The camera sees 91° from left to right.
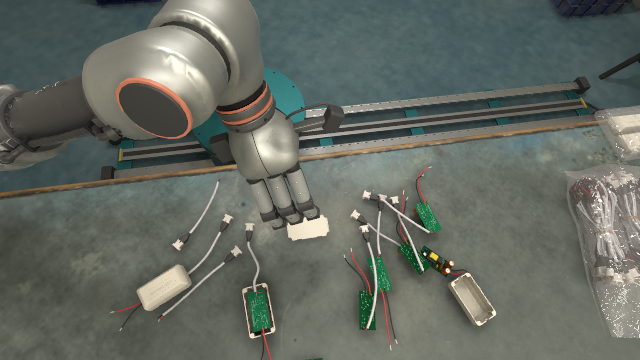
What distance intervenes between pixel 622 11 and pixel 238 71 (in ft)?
8.833

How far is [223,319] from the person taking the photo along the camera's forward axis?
451mm

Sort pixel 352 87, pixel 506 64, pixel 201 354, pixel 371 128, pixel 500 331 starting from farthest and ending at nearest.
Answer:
1. pixel 506 64
2. pixel 352 87
3. pixel 371 128
4. pixel 500 331
5. pixel 201 354

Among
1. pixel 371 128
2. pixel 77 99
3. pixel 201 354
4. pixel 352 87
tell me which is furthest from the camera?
pixel 352 87

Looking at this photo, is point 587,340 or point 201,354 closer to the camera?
point 201,354

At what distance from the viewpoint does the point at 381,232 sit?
513 millimetres

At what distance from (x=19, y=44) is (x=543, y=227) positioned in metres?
2.281

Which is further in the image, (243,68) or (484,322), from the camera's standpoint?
(484,322)

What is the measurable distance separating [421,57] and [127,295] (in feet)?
5.544

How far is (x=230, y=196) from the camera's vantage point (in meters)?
0.524

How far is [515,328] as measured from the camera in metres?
0.466

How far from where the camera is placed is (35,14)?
5.465 ft

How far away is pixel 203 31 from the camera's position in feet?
0.761

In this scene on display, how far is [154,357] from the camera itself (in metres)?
0.428

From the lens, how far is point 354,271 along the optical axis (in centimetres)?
48.7

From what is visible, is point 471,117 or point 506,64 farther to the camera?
point 506,64

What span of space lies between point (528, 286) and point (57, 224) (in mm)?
738

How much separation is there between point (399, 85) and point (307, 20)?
0.639m

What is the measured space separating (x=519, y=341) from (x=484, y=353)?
57 millimetres

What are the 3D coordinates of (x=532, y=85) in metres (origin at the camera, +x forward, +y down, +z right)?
(1.649, -0.493, 1.108)

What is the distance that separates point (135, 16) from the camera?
169.7 cm

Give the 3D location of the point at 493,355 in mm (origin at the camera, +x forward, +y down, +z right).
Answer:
(451, 250, 247)

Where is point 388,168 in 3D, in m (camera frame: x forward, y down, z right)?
(0.560, -0.020, 0.121)
